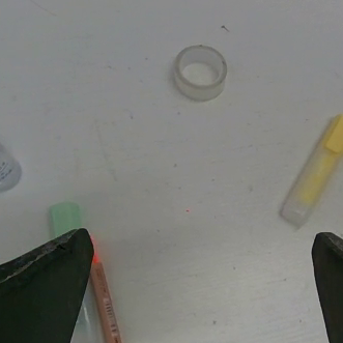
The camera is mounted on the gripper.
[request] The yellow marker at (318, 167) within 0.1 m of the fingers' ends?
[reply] no
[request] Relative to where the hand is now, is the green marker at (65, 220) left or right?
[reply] left
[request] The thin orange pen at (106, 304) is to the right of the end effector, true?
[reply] no
